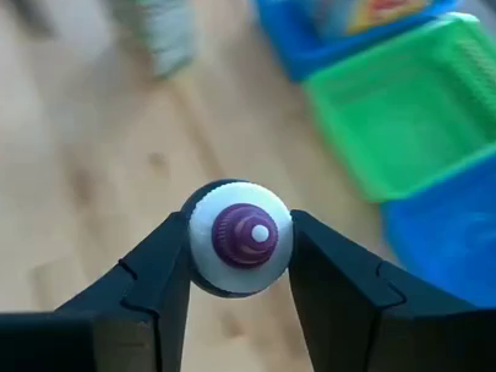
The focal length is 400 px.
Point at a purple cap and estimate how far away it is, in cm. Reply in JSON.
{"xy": [244, 233], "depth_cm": 9.0}
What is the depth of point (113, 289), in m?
0.066
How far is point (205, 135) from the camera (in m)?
0.352
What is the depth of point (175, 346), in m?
0.080
